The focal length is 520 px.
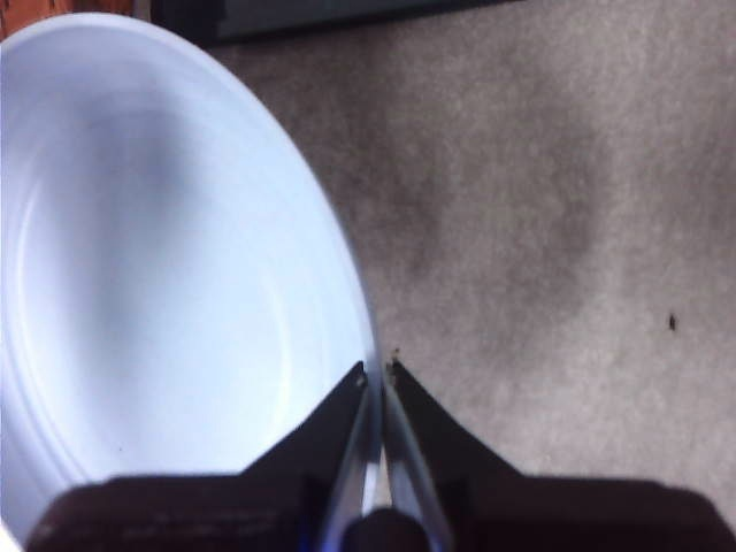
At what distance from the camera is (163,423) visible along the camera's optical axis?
19.0cm

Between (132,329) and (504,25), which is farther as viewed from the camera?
(504,25)

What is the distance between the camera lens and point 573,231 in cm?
20.1

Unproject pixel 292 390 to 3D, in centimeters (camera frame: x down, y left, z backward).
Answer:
(3.7, 2.7, -16.7)

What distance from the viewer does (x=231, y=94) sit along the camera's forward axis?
14.2 centimetres

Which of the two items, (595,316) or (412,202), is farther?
(412,202)

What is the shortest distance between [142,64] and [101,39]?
0.01m

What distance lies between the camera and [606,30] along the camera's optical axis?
0.642ft

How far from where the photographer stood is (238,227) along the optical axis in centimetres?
16.8

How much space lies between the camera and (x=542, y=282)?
0.21 m

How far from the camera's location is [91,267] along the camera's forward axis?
7.65 inches

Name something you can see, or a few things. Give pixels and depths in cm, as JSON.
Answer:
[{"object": "plate", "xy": [148, 263], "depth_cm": 18.7}]

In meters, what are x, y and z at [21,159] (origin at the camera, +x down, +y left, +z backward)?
(-0.040, 0.124, -0.181)

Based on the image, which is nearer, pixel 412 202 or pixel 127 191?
pixel 127 191

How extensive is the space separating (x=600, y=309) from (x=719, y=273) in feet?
0.13

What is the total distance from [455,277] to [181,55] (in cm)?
13.4

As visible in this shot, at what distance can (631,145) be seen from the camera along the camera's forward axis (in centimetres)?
19.1

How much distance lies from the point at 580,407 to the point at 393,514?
0.496 feet
